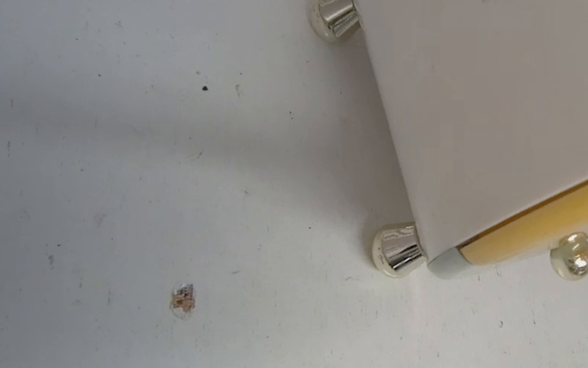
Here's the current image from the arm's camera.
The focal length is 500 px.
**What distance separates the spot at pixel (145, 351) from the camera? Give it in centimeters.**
Approximately 21.1 cm.

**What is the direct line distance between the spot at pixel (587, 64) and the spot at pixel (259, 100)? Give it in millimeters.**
Around 170 mm, point to point.

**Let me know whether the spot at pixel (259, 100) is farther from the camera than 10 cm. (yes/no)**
yes

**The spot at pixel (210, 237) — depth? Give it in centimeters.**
Its depth is about 23.3 cm.

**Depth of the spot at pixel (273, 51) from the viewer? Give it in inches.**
10.8 in.

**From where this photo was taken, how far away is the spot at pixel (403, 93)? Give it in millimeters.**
Roughly 189 mm from the viewpoint.

